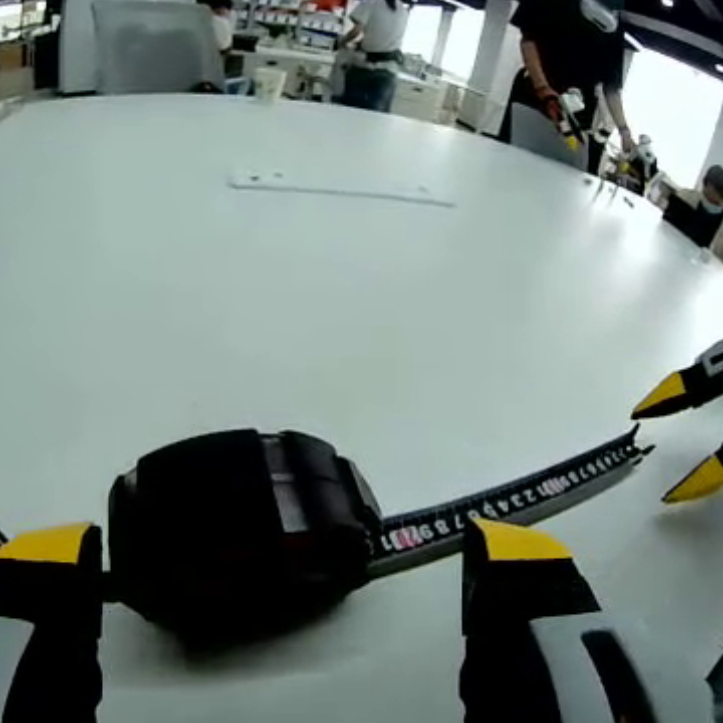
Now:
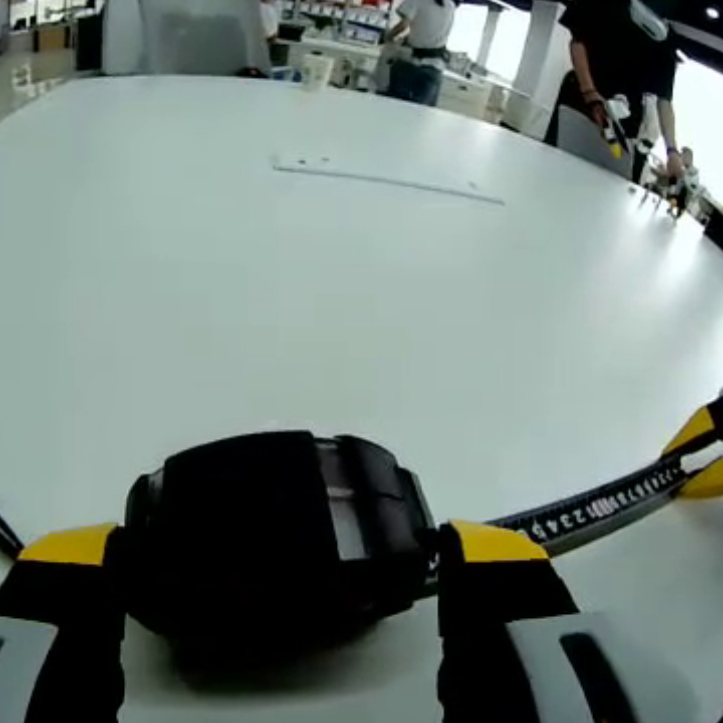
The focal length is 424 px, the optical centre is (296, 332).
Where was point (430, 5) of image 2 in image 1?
[383, 9]
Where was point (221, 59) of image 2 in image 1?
[177, 74]
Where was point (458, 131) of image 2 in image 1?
[411, 136]
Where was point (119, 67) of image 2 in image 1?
[76, 85]
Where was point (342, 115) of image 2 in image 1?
[296, 127]
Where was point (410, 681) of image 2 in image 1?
[386, 650]
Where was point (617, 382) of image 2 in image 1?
[570, 368]
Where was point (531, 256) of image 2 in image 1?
[482, 254]
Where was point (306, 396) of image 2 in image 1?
[272, 397]
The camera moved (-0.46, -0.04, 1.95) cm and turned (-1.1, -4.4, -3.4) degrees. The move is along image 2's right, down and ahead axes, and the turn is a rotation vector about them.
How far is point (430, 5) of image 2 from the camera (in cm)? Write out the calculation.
In image 1: (383, 9)
Lens distortion: too large to triangulate
Depth by eye ≈ 190.2 cm
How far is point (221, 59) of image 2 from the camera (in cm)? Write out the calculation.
In image 1: (177, 74)
Lens distortion: too large to triangulate
Depth by eye ≈ 102.0 cm
